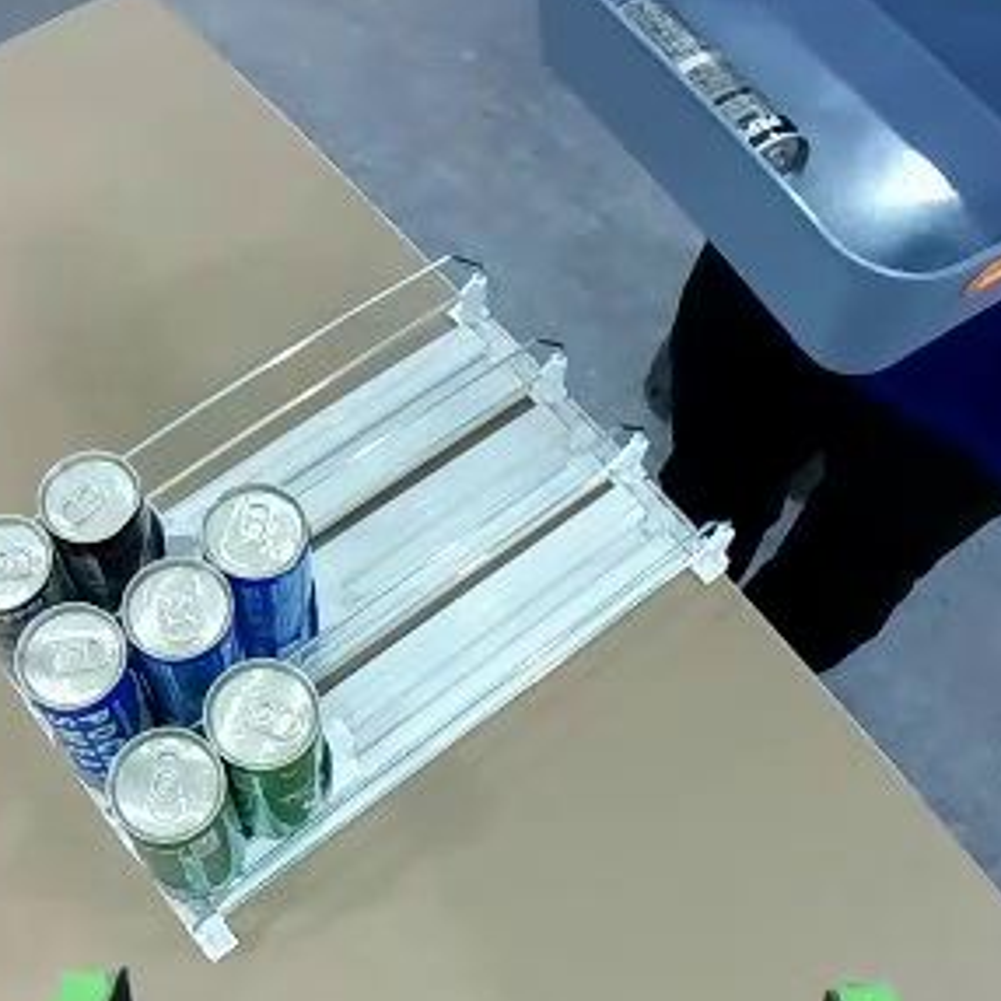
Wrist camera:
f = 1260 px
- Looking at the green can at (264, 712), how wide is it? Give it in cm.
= 4.3
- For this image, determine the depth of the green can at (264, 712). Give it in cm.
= 54.8
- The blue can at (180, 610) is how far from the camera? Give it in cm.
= 56.1
